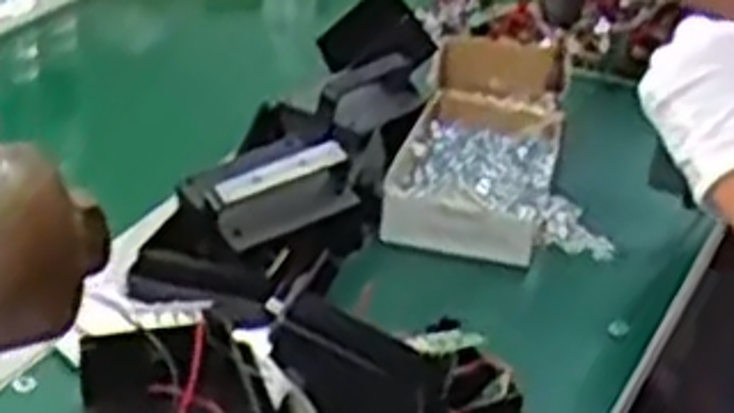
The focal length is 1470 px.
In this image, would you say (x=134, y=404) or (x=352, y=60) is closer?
(x=134, y=404)

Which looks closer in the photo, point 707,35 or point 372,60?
point 707,35

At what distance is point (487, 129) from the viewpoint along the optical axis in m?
1.091

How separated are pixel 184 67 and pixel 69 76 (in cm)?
53.6

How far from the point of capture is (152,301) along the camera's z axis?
0.838 metres

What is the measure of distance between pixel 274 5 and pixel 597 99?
0.709 metres

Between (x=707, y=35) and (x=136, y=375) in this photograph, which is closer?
(x=136, y=375)

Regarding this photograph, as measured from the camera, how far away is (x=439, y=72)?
117.2cm

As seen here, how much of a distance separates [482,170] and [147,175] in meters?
1.031

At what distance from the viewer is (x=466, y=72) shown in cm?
116.1

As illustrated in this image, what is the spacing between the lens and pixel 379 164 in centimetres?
96.0

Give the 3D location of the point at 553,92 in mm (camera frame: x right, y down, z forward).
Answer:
(141, -86, 1108)

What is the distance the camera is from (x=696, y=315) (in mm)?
1261

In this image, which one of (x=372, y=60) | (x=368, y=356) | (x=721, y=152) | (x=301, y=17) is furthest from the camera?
(x=301, y=17)

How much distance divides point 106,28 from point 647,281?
3.863 ft

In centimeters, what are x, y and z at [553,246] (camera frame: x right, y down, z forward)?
(12.1, 2.6, 95.3)

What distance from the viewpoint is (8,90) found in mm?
1332

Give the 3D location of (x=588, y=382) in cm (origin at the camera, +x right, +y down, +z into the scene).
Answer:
(12.6, 10.0, 84.5)

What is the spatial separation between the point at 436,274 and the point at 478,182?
0.149m

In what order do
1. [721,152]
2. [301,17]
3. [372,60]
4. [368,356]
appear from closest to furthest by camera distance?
1. [368,356]
2. [721,152]
3. [372,60]
4. [301,17]

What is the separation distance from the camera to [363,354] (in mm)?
723

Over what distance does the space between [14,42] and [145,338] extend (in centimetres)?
62.6

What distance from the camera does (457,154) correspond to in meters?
1.079
